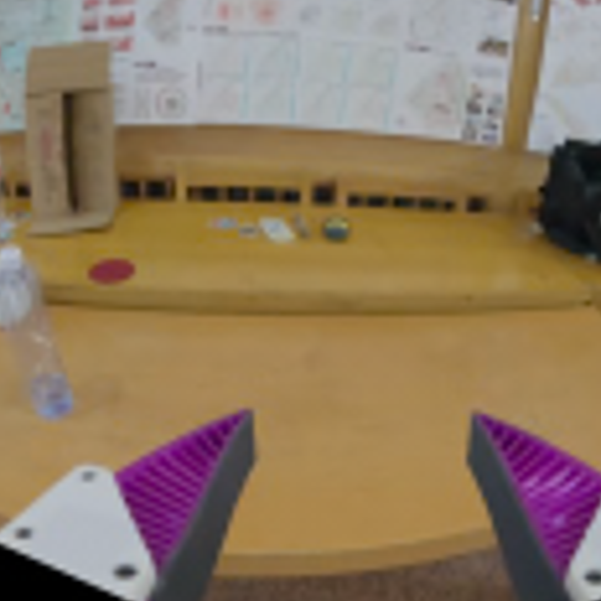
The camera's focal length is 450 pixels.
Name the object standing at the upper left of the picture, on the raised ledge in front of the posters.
It is an upright brown cardboard box.
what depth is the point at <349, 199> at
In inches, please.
About 47 inches from the camera.
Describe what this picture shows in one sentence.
An open gripper with purple ribbed fingers reaches over a wooden desk with a clear plastic bottle, a cardboard box, a flat red circle, a black item and some small objects, with printed sheets on the wall behind.
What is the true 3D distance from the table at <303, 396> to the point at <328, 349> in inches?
Somewhere around 5 inches.
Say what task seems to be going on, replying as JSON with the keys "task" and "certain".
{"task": "unclear; an open, empty gripper is held over a wooden desk", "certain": false}
